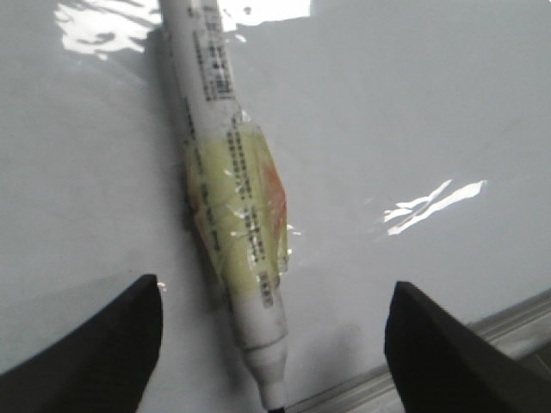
The point at (438, 90) lies at roughly 0.174 m from the camera.
A string stretched from the point at (535, 301) to the point at (378, 30) would measure 0.131 m.
Between the point at (451, 205) and the point at (168, 71), the distance is 0.120 m.
The point at (535, 301) sits 0.182 m from the camera.
Between the point at (451, 205) and the point at (168, 71), the one closer to the camera is the point at (168, 71).
